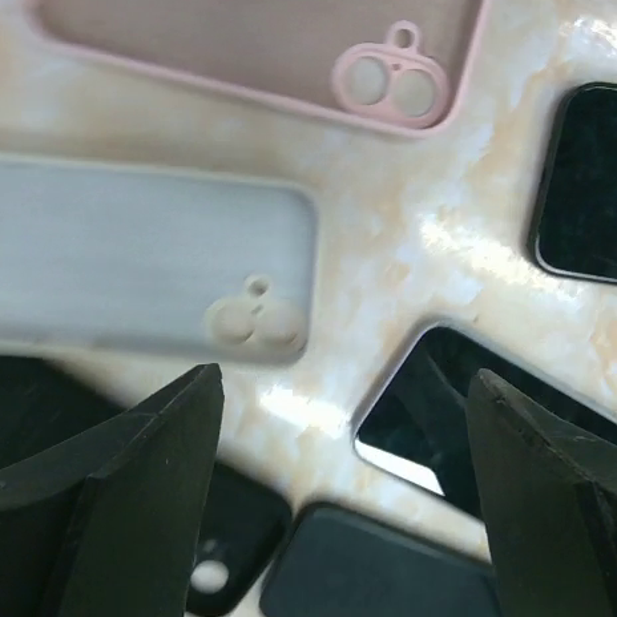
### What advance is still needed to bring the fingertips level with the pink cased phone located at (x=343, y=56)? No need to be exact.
That'd be 12 centimeters.

